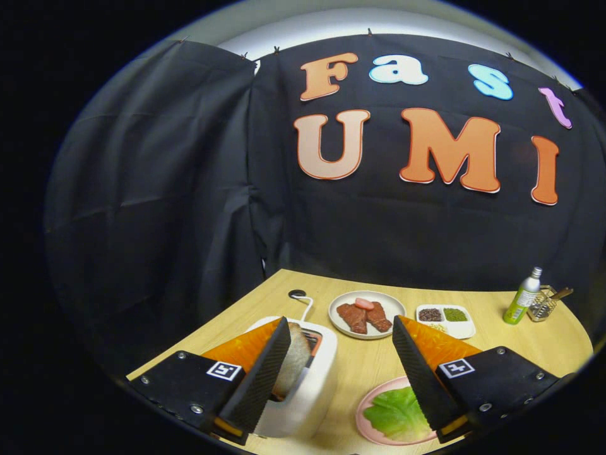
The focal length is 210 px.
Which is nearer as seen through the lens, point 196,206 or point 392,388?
point 392,388

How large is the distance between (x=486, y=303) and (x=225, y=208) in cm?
109.3

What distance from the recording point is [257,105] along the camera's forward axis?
84.2 cm

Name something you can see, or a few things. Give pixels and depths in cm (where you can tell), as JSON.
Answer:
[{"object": "white toaster", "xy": [311, 395]}, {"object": "round plate", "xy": [336, 303], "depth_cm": 53.0}, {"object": "leafy greens", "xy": [396, 413]}, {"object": "pink plate", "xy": [367, 395]}, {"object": "green bottle", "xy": [522, 303]}]

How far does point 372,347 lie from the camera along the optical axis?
0.369 metres

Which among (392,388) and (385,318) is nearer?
(392,388)

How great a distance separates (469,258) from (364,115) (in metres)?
0.725

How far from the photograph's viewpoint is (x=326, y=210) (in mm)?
839

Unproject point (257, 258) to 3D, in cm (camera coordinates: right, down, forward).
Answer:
(-23.5, 17.7, 102.1)

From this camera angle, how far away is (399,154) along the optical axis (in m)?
0.618

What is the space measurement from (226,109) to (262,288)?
0.887m

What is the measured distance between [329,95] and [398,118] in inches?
12.40

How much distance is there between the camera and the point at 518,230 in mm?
430

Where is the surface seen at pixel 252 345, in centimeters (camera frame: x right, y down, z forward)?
(-3.4, 7.9, 10.2)

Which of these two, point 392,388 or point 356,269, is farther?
point 356,269

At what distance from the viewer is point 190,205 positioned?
748 millimetres

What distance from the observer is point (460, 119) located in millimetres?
457

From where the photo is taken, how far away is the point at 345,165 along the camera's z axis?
2.420 feet
